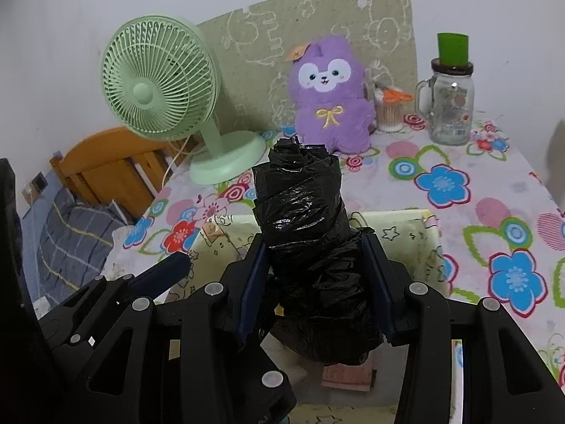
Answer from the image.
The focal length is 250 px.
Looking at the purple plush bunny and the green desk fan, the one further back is the purple plush bunny.
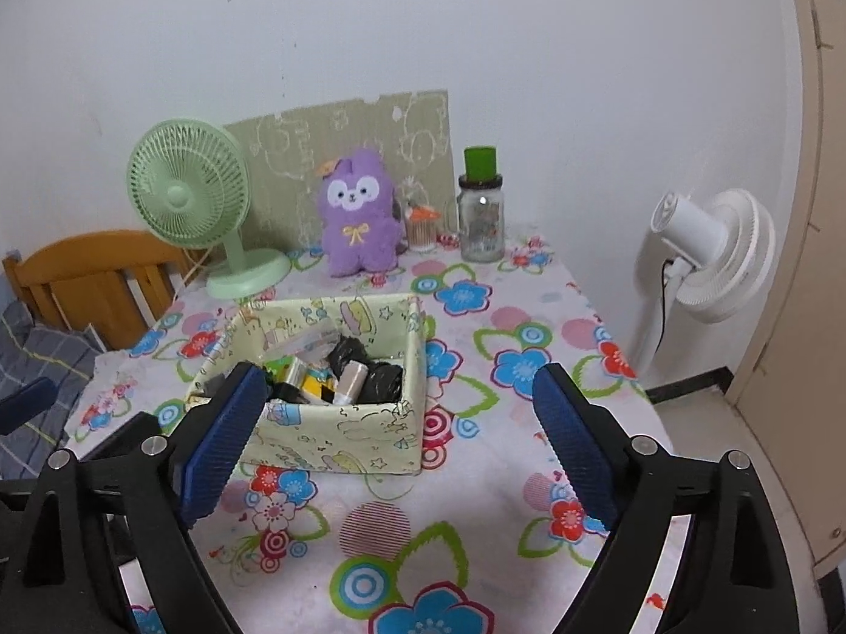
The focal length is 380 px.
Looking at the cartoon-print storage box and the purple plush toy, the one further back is the purple plush toy.
